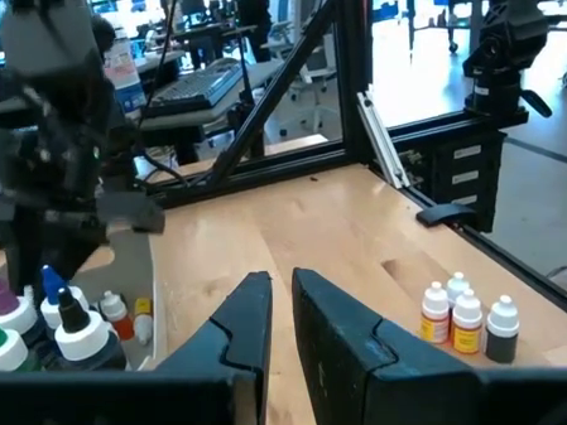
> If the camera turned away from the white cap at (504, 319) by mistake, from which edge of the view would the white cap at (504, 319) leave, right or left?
Right
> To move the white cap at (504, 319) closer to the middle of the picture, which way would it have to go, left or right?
Left
